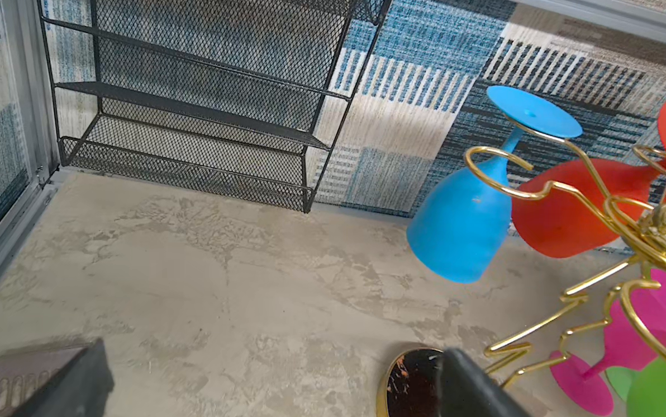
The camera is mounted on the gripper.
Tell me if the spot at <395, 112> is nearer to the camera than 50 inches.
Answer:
yes
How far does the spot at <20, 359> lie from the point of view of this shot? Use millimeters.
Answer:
331 millimeters
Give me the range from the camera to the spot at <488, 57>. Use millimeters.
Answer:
575 millimeters
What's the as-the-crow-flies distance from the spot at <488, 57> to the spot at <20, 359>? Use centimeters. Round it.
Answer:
67 centimeters
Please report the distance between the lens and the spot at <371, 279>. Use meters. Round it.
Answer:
0.58 meters
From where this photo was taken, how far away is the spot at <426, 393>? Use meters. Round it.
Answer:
0.46 meters
